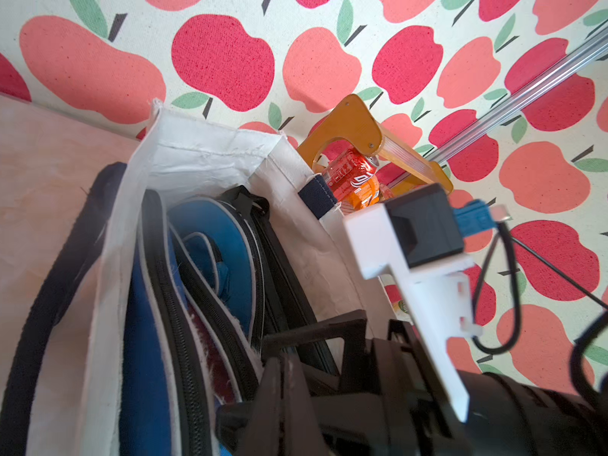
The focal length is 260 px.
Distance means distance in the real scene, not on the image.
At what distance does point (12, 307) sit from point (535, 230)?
40.00 inches

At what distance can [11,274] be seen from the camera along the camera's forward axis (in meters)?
0.24

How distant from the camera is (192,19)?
359mm

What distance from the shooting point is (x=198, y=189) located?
25.0 centimetres

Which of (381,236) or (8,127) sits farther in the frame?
(8,127)

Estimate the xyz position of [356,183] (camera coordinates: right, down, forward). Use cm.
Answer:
(8.8, -7.3, 45.4)

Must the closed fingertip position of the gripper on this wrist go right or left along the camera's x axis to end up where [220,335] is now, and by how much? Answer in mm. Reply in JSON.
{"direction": "left", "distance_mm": 51}

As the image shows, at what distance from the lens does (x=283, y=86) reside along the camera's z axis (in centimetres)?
50.7

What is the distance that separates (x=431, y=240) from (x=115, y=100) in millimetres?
518

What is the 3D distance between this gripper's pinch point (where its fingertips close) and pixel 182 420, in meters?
0.06

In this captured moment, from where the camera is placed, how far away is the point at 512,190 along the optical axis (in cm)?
76.3

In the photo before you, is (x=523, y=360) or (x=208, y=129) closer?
(x=208, y=129)

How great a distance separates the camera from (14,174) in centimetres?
28.3

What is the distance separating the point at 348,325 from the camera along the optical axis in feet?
0.57

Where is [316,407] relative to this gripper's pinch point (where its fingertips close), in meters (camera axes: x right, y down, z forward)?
(0.016, 0.029, 0.025)

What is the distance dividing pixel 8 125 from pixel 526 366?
1118mm

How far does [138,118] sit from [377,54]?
484mm

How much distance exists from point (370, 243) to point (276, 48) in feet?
1.48

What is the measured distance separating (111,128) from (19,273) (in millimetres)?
293

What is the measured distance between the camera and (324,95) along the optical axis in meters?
0.56

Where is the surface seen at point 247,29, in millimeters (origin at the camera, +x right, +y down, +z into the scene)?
(-93, -301, 400)

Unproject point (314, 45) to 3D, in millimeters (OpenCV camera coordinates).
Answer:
(17, -312, 465)

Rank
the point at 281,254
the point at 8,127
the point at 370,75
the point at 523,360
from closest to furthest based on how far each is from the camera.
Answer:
the point at 281,254, the point at 8,127, the point at 370,75, the point at 523,360

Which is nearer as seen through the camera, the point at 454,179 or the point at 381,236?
the point at 381,236

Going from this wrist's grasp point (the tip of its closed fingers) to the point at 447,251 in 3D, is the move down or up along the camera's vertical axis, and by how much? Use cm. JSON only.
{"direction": "up", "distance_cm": 4.0}

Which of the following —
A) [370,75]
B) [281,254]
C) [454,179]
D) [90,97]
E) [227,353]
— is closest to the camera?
[227,353]

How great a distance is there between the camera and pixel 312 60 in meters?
0.49
